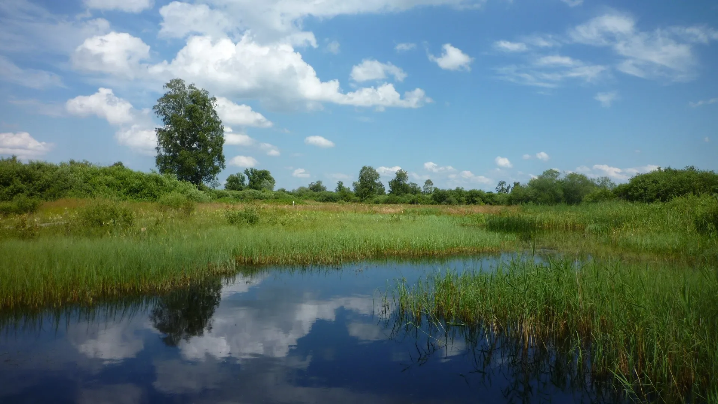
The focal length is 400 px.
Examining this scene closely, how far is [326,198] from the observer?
6562cm

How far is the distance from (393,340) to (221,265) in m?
6.59

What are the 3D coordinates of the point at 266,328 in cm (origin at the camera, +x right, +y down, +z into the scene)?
(-170, 232, 723)

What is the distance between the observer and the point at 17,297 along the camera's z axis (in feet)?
24.8

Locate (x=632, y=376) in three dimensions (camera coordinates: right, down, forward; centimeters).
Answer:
(343, 218, 495)

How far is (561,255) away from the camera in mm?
12805

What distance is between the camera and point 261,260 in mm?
12734

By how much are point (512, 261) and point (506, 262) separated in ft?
14.4

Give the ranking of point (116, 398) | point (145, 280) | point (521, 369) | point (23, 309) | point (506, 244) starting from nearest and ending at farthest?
point (116, 398) < point (521, 369) < point (23, 309) < point (145, 280) < point (506, 244)

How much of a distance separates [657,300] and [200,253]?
10382mm

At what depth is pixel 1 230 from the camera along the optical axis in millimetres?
11562

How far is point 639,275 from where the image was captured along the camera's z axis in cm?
691

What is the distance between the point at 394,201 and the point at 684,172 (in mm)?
31963

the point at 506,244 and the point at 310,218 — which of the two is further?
the point at 310,218

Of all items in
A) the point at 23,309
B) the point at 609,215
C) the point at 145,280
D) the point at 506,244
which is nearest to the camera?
the point at 23,309

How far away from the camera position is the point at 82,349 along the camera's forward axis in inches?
240

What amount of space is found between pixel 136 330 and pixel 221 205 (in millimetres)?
19244

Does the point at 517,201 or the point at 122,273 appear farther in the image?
the point at 517,201

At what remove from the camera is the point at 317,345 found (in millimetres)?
6543

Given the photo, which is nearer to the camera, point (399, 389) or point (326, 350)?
point (399, 389)

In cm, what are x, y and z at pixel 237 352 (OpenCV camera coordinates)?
(-190, 236, 617)

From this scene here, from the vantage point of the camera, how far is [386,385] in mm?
5152

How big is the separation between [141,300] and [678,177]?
35.8 meters
